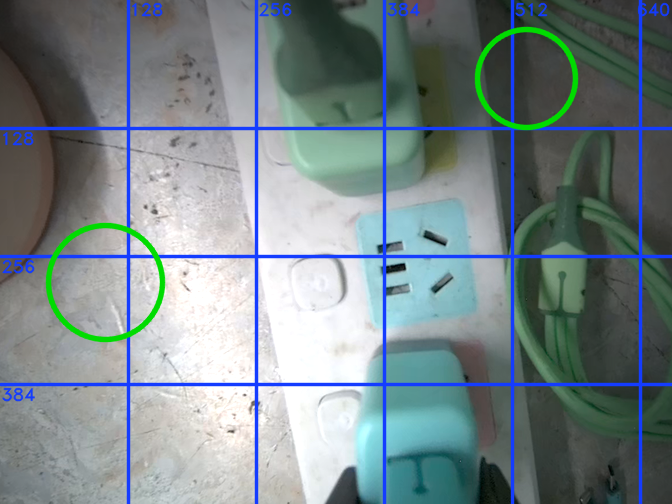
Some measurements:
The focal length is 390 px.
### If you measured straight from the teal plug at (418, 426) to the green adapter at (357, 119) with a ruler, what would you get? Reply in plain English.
Just about 5.6 cm.

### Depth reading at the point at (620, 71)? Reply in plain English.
The camera is 12.3 cm from the point at (620, 71).

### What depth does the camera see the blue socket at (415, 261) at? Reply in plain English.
11.8 cm or so.

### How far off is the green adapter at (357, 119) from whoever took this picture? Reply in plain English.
About 7.0 cm.

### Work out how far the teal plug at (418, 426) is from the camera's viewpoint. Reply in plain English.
It's about 7.6 cm away.

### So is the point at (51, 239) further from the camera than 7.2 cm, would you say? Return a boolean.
true

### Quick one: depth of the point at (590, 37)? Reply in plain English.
12.4 cm or so.

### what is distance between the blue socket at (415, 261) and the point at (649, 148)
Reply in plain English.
Close to 9.9 cm.

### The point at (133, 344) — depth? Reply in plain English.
Roughly 17.5 cm from the viewpoint.

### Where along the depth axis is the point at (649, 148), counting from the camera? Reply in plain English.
12.6 cm, roughly.

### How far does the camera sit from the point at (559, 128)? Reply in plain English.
It's about 13.2 cm away.

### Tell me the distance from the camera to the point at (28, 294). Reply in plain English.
About 18.1 cm.

